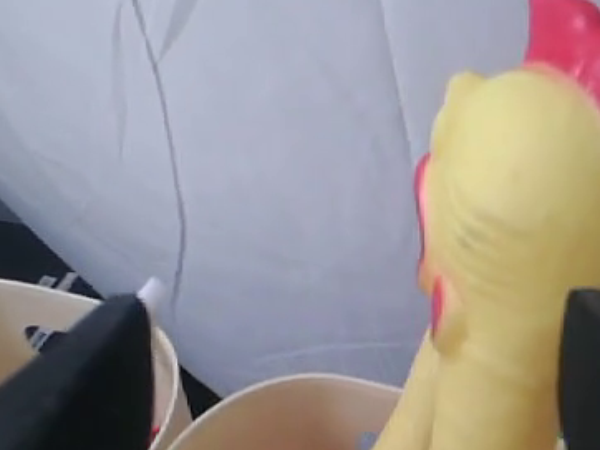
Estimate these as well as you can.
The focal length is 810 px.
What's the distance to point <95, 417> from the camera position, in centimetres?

9.9 cm

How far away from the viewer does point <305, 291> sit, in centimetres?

54.4 cm

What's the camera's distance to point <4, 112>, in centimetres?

57.4 cm

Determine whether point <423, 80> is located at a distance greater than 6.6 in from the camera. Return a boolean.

True

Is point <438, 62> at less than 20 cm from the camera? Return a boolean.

False

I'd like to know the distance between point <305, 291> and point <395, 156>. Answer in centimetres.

14.9 cm

